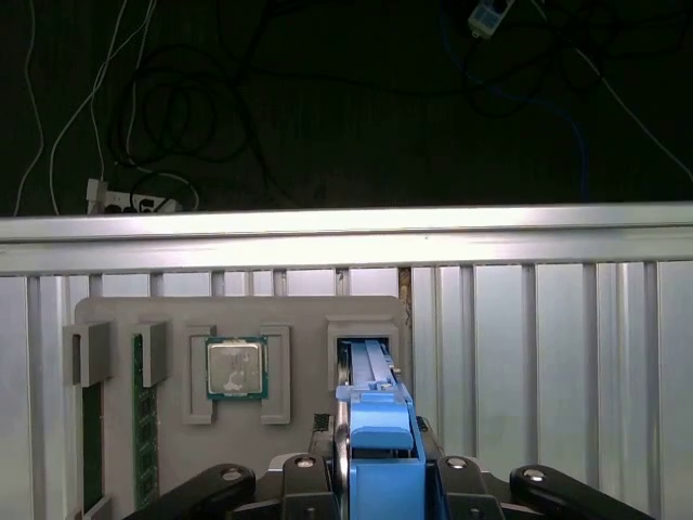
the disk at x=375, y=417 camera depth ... 12.6 cm
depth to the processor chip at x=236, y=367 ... 25.5 cm
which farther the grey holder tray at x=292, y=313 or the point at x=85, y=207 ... the point at x=85, y=207
